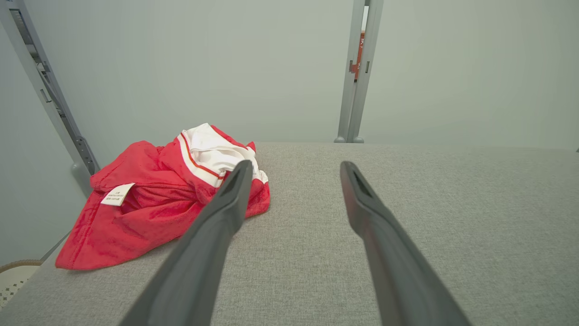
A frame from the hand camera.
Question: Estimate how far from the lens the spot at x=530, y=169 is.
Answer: It's roughly 40.4 cm from the lens.

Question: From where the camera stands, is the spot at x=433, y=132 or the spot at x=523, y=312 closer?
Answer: The spot at x=523, y=312, it seems.

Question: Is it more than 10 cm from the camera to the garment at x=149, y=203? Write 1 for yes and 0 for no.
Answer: 1

